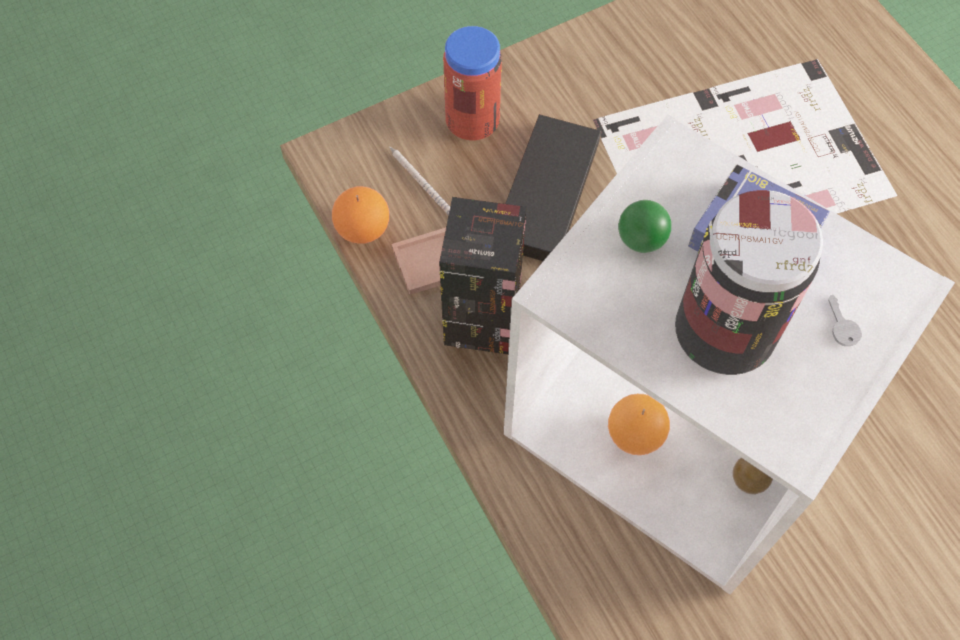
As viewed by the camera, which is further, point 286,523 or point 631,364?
point 286,523

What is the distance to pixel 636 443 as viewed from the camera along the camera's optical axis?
1117 millimetres

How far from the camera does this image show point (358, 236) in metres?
1.242

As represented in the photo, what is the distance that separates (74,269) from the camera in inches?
91.53

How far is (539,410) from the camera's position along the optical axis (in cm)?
117.9

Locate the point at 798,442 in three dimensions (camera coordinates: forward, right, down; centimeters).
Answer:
(85.2, 24.0, 9.2)

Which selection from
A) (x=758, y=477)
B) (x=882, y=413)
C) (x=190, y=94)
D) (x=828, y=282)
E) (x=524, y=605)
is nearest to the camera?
(x=828, y=282)

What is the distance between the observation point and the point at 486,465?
116.2cm

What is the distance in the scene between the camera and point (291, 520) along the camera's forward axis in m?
2.091

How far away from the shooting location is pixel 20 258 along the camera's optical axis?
7.664ft

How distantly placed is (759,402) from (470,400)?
0.398 m

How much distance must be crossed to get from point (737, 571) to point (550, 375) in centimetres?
26.6

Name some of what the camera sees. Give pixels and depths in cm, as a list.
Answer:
- box (552, 181): 128.7 cm

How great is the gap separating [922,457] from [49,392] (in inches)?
65.24

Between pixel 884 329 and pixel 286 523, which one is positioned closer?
pixel 884 329

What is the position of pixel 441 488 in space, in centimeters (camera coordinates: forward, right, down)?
(211.9, -7.2, 31.5)

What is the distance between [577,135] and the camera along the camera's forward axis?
1.315 m

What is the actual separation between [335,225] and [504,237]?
25.7cm
